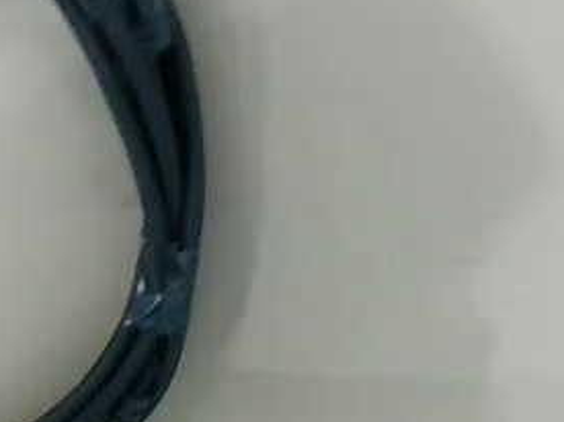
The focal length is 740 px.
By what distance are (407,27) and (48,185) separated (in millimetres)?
83

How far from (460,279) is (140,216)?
0.07 meters

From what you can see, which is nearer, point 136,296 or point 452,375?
point 136,296

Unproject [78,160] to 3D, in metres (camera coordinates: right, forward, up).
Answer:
(-0.043, 0.155, 0.011)

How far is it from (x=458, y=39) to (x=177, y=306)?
0.08m

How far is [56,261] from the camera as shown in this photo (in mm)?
160

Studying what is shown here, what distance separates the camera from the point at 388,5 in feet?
0.49

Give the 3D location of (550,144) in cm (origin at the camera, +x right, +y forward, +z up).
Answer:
(6.0, 16.1, 1.6)

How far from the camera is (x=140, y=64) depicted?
0.449 feet

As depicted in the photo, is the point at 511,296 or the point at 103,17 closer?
the point at 103,17

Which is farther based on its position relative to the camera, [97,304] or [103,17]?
[97,304]

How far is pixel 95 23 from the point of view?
0.14 meters

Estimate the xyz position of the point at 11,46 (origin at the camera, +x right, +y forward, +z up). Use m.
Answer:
(-0.056, 0.148, 0.036)

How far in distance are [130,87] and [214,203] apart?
3.3cm

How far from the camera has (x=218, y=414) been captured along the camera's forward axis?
173 millimetres

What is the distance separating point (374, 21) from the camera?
15.1 centimetres

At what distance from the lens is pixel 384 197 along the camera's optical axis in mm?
162

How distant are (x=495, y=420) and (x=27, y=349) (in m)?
0.12

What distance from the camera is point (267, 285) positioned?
165 millimetres

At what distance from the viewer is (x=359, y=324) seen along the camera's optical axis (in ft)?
0.55
